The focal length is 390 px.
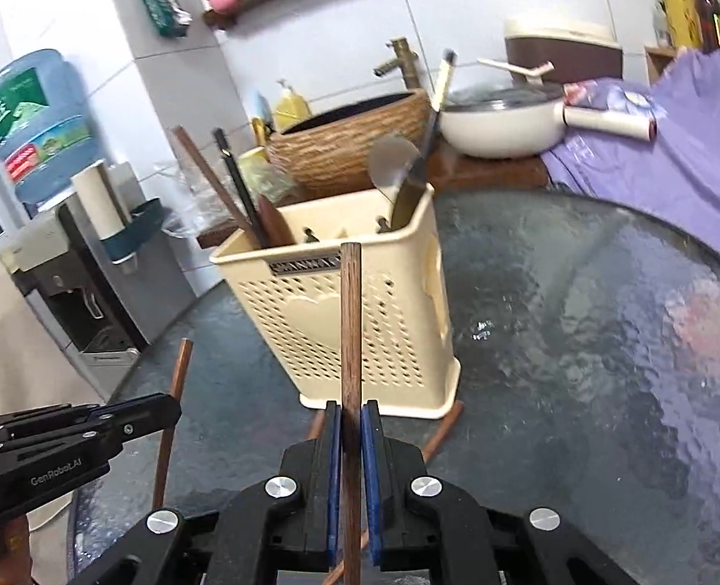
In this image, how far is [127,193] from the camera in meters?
0.844

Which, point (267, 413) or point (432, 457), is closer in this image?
point (432, 457)

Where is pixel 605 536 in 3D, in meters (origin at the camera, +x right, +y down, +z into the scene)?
(0.146, 0.140, 0.157)

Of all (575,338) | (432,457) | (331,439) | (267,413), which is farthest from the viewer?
(267,413)

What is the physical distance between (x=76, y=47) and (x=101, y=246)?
22.60 inches

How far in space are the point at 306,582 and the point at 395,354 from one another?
16.3cm

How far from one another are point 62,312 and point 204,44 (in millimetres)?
894

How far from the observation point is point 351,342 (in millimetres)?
130

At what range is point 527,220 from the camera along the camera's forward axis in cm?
48.1

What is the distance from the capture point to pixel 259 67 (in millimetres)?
1022

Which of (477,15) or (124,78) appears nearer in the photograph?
(124,78)

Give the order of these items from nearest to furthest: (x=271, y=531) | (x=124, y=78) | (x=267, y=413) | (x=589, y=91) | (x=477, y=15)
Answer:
(x=271, y=531)
(x=267, y=413)
(x=589, y=91)
(x=124, y=78)
(x=477, y=15)

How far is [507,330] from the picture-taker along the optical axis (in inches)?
12.91

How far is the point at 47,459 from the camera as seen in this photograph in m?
0.096

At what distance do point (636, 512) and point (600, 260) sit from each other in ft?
0.929

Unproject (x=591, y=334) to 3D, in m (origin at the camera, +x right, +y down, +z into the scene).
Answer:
(0.201, 0.034, 0.290)

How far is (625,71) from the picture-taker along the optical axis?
2.585ft

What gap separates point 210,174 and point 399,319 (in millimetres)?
167

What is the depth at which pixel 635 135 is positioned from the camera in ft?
1.590

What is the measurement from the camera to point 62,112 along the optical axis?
648 mm

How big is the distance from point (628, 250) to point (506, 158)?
378mm

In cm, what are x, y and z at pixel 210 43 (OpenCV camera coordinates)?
(-45.2, -77.8, 94.3)

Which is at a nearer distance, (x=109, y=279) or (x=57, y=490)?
(x=57, y=490)
